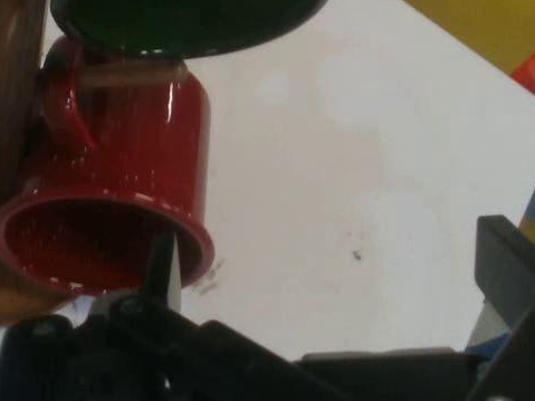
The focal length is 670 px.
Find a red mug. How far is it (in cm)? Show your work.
Position in the image: (114, 174)
Endpoints: (29, 155), (204, 205)
Apparent span = √((204 − 29)² + (205 − 155)²) = 182 px
Physical span ≈ 7.9 cm
Depth = focal length × physical span ÷ apparent span = 670 × 7.9 ÷ 182 = 29.1 cm
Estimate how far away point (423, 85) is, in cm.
53.3
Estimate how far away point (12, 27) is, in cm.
20.0
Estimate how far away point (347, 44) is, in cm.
53.3
